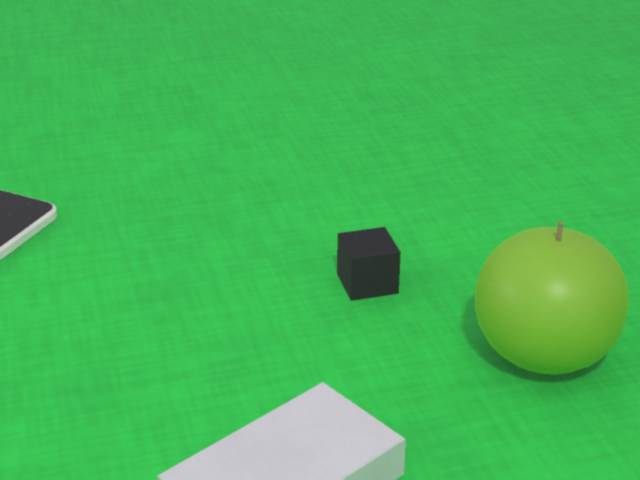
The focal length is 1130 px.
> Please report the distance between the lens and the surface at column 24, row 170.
About 78.9 cm
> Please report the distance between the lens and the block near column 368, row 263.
About 64.1 cm
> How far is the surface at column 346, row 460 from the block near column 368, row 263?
About 16.3 cm
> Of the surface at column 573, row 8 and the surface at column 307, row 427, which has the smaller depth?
The surface at column 307, row 427
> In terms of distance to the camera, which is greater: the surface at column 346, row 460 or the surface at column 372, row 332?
The surface at column 372, row 332
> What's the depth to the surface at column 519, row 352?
About 56.7 cm
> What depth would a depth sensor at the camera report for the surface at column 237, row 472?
About 49.6 cm
